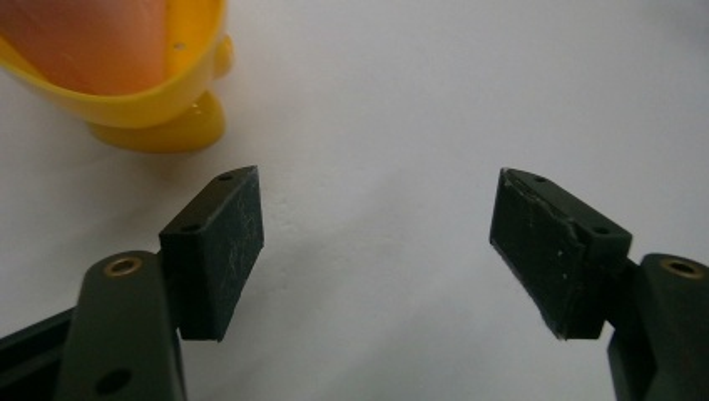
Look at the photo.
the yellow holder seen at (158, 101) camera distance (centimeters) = 10.0
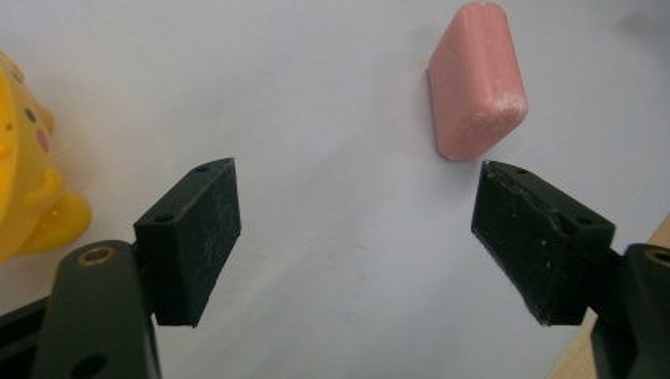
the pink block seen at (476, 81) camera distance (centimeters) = 17.3
